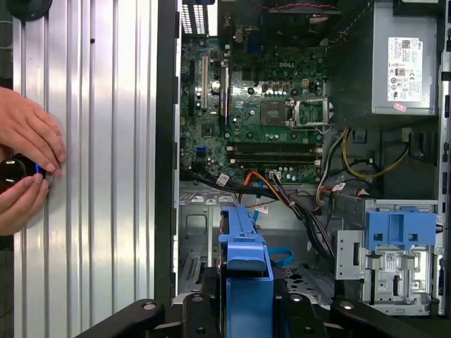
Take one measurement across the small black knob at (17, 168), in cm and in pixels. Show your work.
True span ≈ 4.1 cm
Edge pixels: (13, 155), (21, 179)
Span in the image = √((21 − 13)² + (179 − 155)²) = 25 px
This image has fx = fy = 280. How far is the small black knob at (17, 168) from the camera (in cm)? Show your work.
Distance from the camera = focal length × true span / span in the image = 280 × 4.1 / 25 = 45.9 cm
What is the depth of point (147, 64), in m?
0.493
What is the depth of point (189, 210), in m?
0.493
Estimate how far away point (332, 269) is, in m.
0.362
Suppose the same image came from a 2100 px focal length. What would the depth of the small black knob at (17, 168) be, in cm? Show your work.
Distance from the camera = focal length × true span / span in the image = 2100 × 4.1 / 25 = 344.4 cm
